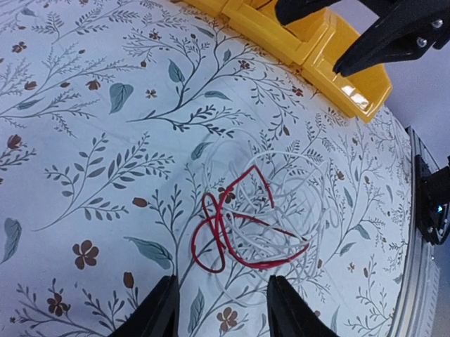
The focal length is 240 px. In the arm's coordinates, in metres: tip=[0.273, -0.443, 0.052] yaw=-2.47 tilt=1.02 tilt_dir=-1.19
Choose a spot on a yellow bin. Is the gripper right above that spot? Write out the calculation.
Yellow bin: at (360, 94)
Where the gripper would land: (189, 286)
Gap right in the image ≈ 0.200 m
Gap up in the image ≈ 0.214 m
Image right, in the arm's axes = (cos(yaw), sin(yaw)) = (cos(-2.47), sin(-2.47)) = (-0.783, -0.622)
Image up, in the arm's axes = (-sin(yaw), cos(yaw)) = (0.622, -0.783)
Move = gap right * image right + gap up * image up = 0.200 * (-0.783, -0.622) + 0.214 * (0.622, -0.783) = (-0.023, -0.292) m
Goal = tip + move = (0.273, -0.443) + (-0.023, -0.292) = (0.250, -0.735) m
Length of the move = sqrt((-0.023)^2 + (-0.292)^2) = 0.293 m
Lined up (within 0.02 m)? 0.293 >= 0.02, so no
